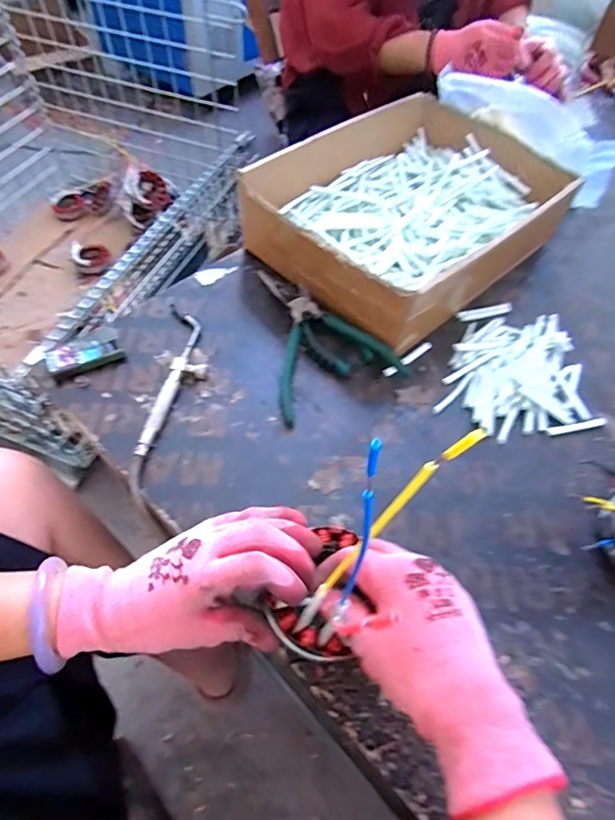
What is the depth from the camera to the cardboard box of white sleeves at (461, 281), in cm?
55.2
